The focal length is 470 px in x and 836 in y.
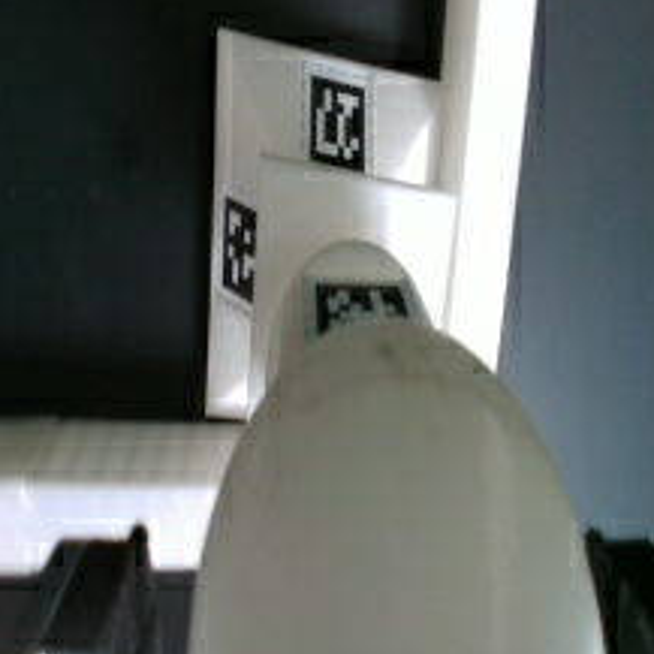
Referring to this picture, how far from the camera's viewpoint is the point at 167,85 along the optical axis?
0.178 m

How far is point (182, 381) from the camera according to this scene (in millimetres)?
200

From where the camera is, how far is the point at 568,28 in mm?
195

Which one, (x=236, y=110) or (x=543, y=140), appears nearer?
(x=236, y=110)

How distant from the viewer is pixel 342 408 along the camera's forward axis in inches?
2.56

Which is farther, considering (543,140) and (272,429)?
(543,140)

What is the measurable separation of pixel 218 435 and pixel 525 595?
0.152 meters

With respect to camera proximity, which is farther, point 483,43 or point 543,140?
point 543,140

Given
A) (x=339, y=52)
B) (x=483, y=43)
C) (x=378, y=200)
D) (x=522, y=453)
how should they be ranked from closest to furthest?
1. (x=522, y=453)
2. (x=378, y=200)
3. (x=483, y=43)
4. (x=339, y=52)

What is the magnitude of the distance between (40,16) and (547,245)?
20.8 cm

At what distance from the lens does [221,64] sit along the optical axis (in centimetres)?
17.2

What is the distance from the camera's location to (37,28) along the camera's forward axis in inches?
6.62

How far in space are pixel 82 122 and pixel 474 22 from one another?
14.1 centimetres

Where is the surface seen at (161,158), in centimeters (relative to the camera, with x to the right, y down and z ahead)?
(-6.3, -3.6, 18.2)

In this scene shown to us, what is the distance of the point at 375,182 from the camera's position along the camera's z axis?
133mm

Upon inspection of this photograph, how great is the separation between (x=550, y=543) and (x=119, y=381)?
0.575 ft

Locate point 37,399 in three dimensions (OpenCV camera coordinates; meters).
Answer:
(-0.115, 0.016, 0.192)

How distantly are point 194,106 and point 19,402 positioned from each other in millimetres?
97

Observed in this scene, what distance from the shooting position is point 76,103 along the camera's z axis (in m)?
0.174

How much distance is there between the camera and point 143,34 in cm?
17.3

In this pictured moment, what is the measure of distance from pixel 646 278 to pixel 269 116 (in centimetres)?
18.1

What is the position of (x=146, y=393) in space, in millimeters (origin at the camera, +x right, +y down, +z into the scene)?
(-75, 15, 198)

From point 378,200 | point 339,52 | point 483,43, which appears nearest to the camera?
point 378,200
